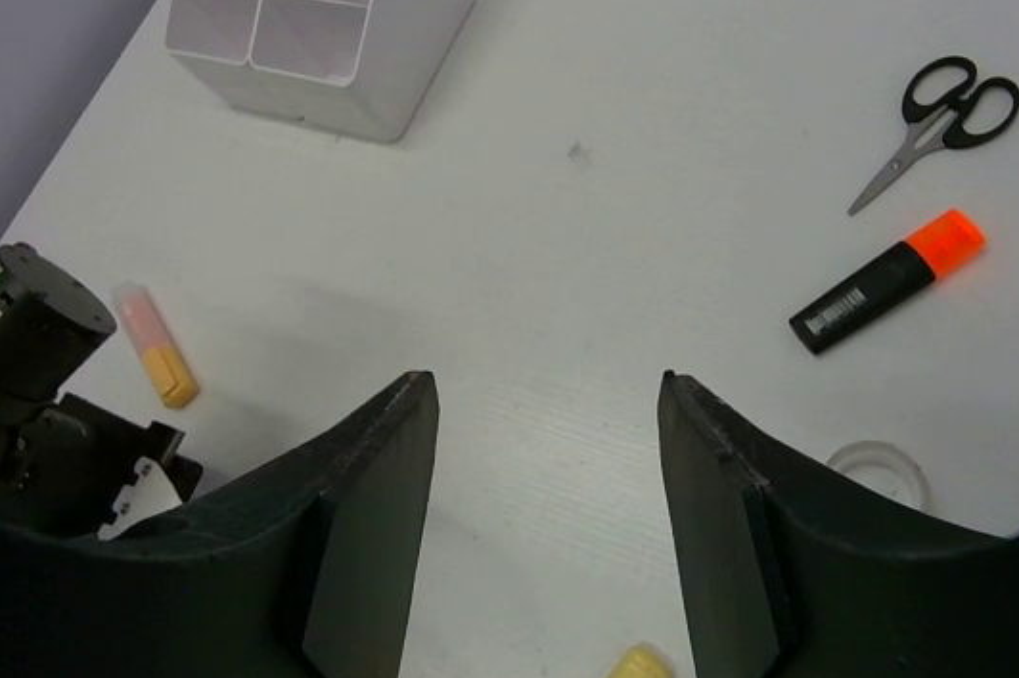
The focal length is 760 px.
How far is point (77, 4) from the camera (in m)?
0.68
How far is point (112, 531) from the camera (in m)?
0.36
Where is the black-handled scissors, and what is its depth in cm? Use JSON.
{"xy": [960, 100], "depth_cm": 42.4}
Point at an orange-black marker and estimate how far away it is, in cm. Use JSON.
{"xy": [943, 244], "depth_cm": 38.5}
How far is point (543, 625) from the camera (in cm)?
38.2
